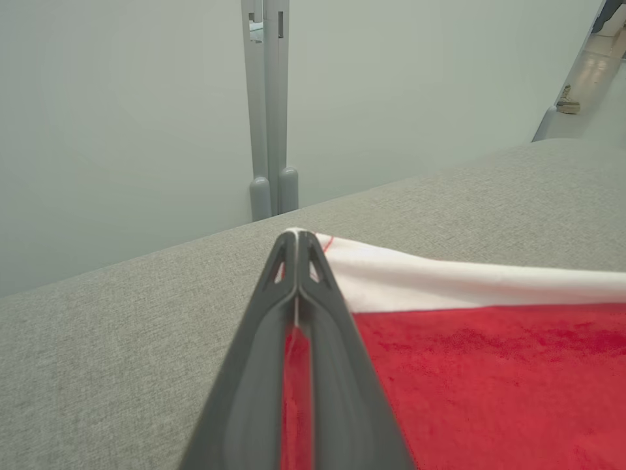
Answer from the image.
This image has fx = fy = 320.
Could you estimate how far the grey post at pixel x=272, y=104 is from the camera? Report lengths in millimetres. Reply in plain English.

507mm, roughly.

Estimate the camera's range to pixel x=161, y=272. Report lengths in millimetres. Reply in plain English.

I'd estimate 246mm.

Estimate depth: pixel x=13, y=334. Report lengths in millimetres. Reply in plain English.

Estimated at 191mm.

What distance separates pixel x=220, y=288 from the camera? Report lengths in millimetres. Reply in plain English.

233mm.

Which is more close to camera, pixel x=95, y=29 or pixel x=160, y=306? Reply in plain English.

It looks like pixel x=160, y=306 is nearer.

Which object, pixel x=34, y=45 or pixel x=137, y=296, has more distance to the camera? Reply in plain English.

I'd go with pixel x=34, y=45.

